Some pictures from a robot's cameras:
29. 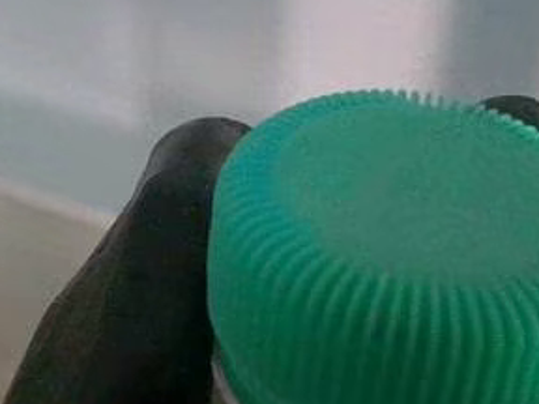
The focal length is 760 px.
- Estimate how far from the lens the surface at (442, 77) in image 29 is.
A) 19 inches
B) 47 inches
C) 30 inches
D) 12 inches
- D
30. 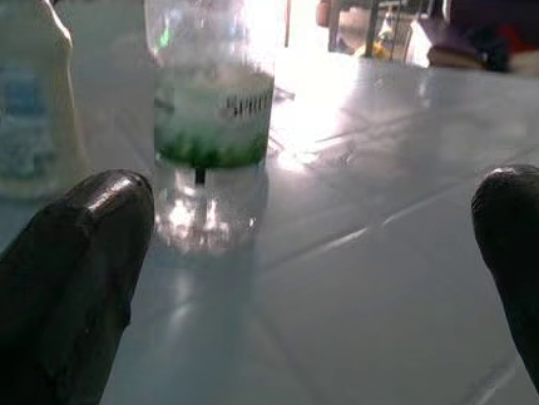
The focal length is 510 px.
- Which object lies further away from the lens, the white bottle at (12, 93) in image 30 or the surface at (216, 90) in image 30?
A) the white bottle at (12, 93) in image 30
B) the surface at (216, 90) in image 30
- A
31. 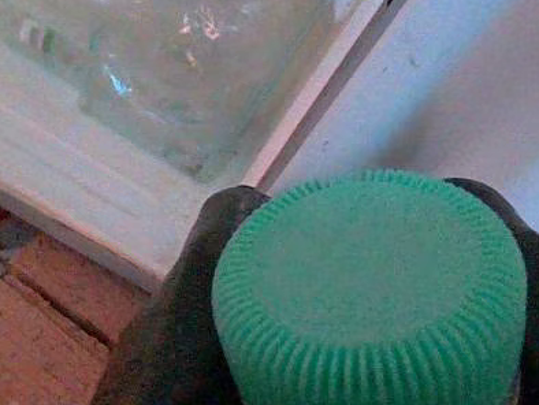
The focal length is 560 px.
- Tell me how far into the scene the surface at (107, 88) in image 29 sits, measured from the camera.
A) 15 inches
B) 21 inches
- A
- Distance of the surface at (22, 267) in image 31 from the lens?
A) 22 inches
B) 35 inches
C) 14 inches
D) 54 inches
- C
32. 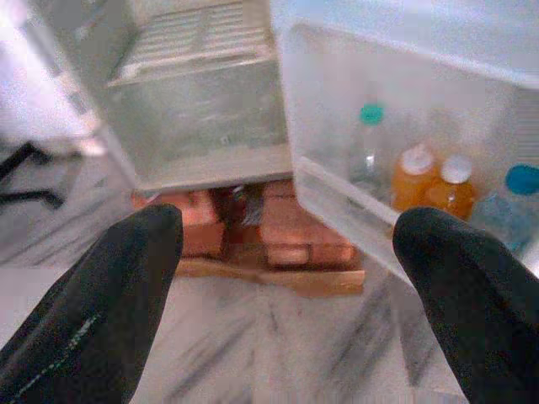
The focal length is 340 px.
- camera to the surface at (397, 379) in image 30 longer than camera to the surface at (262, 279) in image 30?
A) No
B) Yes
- A
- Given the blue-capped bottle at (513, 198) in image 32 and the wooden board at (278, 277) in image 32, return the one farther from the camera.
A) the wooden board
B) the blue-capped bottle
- A
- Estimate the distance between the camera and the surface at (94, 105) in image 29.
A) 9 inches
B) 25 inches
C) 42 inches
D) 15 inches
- D
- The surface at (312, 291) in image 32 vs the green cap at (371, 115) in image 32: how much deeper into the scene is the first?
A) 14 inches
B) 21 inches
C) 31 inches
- A
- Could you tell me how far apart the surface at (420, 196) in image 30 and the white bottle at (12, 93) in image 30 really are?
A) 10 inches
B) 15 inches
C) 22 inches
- A
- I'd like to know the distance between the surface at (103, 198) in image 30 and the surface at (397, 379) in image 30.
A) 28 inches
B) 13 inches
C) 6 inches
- C
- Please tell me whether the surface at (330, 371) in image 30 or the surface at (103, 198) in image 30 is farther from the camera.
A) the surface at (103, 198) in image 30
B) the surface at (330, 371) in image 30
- B
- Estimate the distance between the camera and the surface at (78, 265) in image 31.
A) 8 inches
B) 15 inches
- B
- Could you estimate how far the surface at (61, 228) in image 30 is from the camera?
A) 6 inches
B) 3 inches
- B
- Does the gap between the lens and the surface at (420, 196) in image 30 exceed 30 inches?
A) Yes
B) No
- B
